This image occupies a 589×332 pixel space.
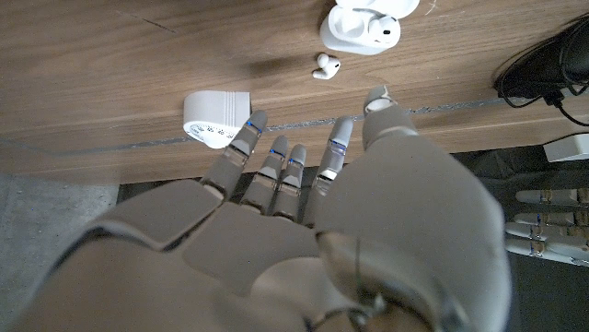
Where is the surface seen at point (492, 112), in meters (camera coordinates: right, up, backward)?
(0.331, 0.094, -0.347)

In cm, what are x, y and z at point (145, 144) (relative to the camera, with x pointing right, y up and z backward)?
(-27.6, 4.8, -37.1)

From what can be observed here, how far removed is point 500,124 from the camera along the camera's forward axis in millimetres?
395

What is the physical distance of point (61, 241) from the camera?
0.564 m

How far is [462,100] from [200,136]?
1.230ft

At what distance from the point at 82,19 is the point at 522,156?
90.5cm

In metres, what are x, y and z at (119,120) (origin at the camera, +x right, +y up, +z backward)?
(-0.251, 0.068, -0.287)

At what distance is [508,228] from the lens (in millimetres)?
275

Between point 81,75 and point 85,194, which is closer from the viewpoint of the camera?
point 81,75

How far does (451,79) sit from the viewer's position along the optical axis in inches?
9.90

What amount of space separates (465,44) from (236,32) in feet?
0.714

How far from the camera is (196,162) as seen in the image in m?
0.488

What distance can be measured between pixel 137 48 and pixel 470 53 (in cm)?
32.2

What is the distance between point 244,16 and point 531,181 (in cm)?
81.0

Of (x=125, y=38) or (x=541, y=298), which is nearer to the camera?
(x=125, y=38)

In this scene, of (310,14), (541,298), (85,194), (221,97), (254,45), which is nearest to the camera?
(310,14)

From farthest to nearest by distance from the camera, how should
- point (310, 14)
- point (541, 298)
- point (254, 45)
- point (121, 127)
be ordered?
1. point (541, 298)
2. point (121, 127)
3. point (254, 45)
4. point (310, 14)

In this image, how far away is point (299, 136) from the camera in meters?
0.387

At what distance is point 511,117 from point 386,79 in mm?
308

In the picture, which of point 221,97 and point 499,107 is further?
point 499,107

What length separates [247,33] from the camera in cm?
17.4

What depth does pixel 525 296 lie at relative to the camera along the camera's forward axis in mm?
509

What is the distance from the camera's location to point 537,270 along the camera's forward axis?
0.514 metres
